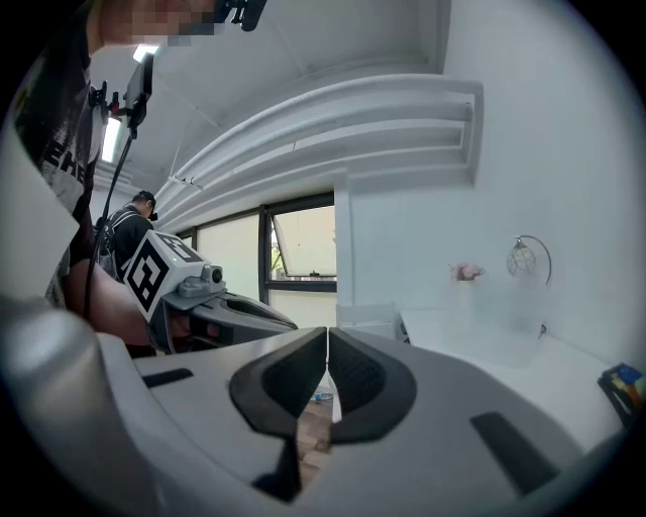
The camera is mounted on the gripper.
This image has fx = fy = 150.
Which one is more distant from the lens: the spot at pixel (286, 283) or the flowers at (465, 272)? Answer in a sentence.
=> Of the pair the spot at pixel (286, 283) and the flowers at (465, 272), the one farther out is the spot at pixel (286, 283).
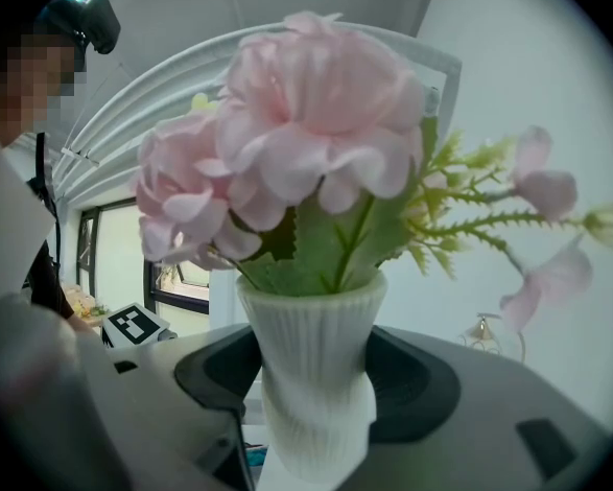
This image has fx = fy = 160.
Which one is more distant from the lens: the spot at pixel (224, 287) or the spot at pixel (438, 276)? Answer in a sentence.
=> Of the pair the spot at pixel (224, 287) and the spot at pixel (438, 276), the one farther out is the spot at pixel (224, 287).
